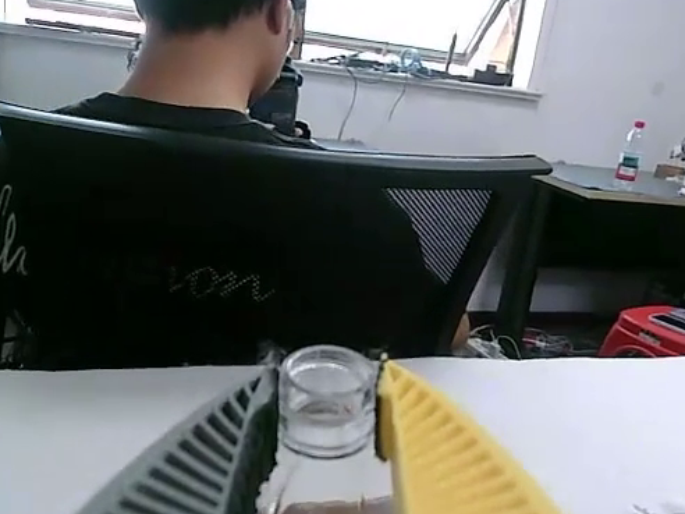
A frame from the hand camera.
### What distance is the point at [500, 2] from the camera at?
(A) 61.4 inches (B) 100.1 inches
(B)

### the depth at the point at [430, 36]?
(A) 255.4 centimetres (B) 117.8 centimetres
(A)

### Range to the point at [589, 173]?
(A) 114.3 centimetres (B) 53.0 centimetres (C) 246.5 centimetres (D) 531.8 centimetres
(C)

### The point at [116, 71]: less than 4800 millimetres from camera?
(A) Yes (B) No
(A)

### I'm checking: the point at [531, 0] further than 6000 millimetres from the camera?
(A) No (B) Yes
(A)

